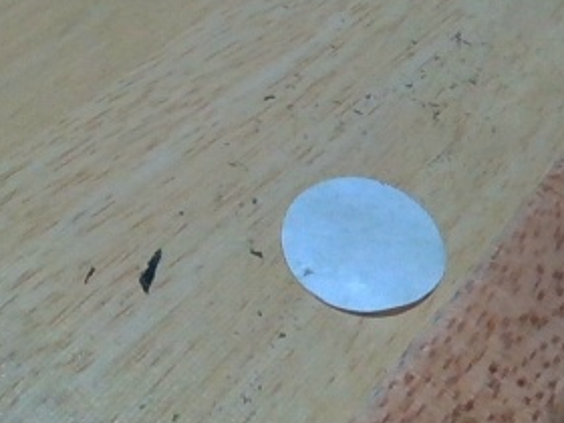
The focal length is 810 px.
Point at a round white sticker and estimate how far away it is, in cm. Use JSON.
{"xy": [365, 242], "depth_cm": 11.9}
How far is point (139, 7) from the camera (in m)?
0.152
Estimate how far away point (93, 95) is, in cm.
13.6
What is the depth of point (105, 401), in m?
0.103
